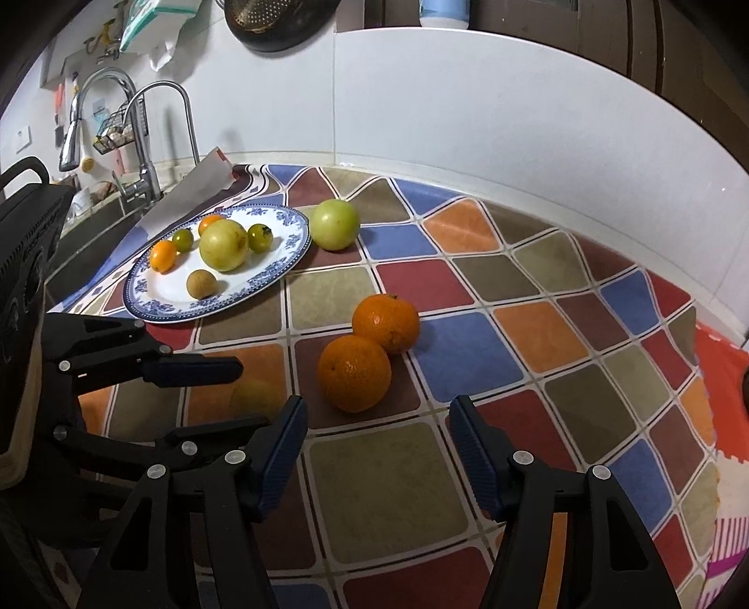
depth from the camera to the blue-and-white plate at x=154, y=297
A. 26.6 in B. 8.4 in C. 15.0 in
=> B
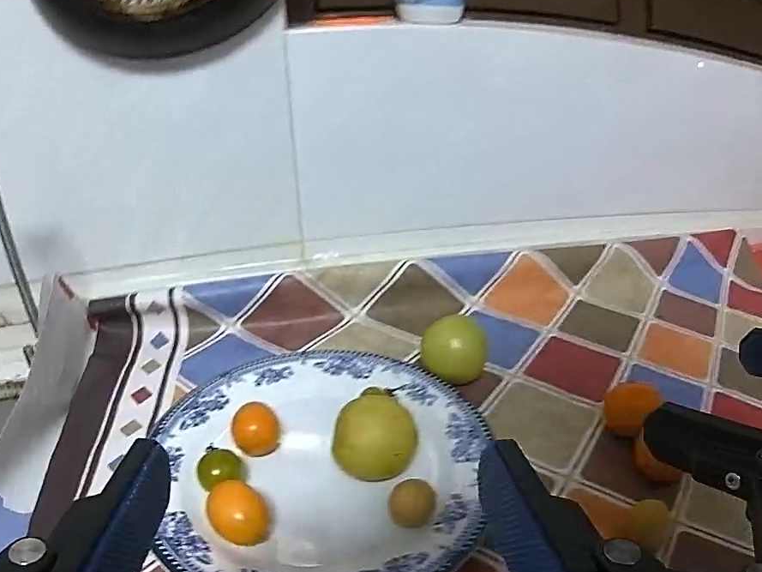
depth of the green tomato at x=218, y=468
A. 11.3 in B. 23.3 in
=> A
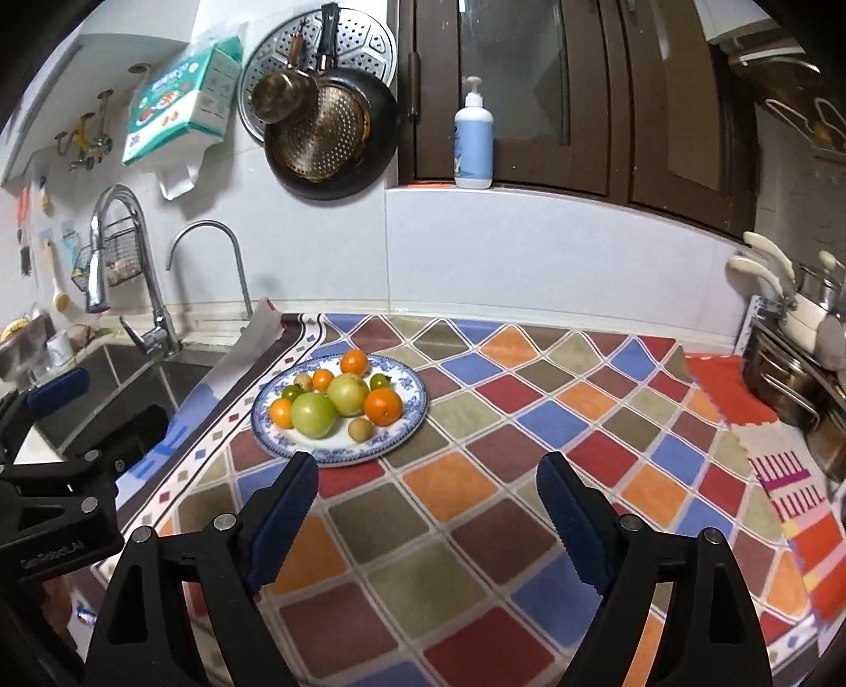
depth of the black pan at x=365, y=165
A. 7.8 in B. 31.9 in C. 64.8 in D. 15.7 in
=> D
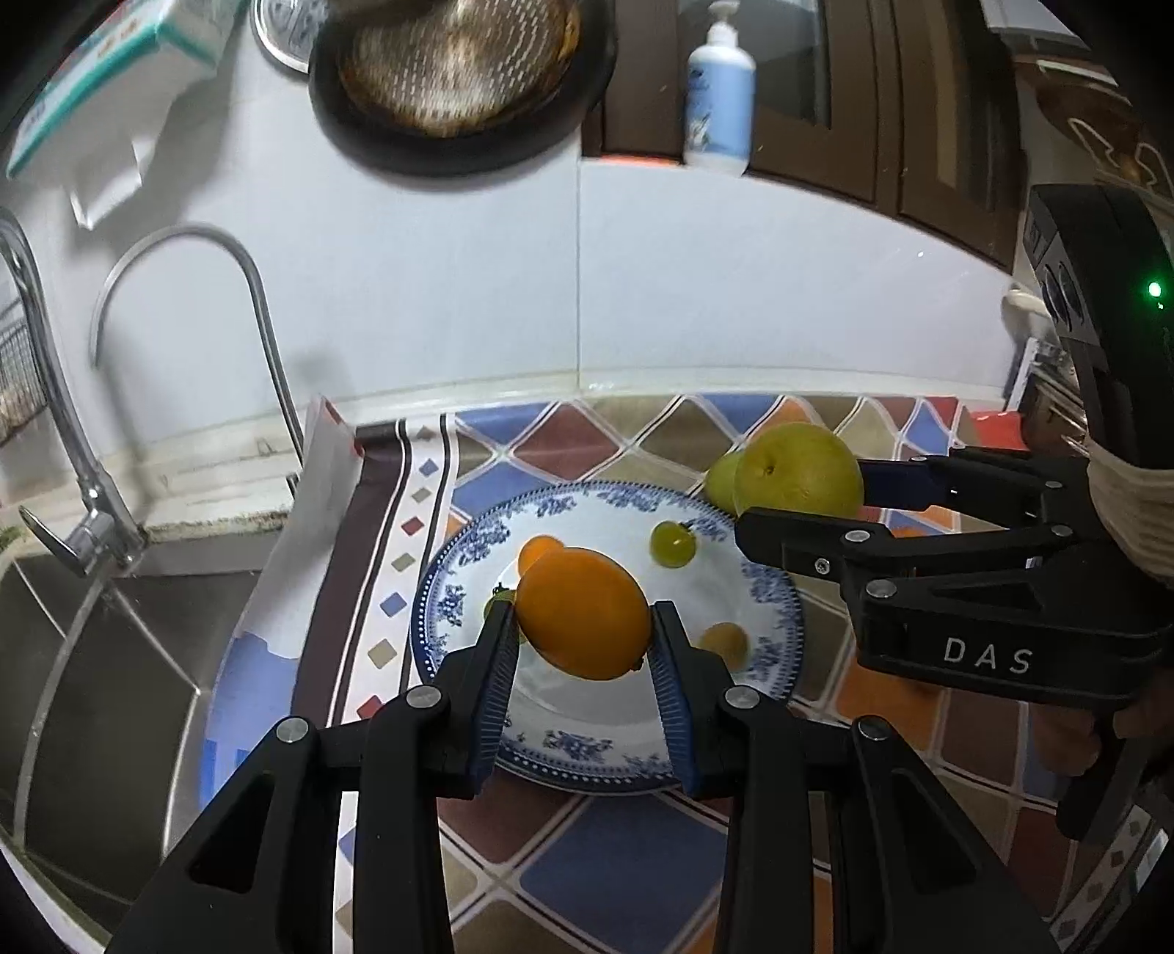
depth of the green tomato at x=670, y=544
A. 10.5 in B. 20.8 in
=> A
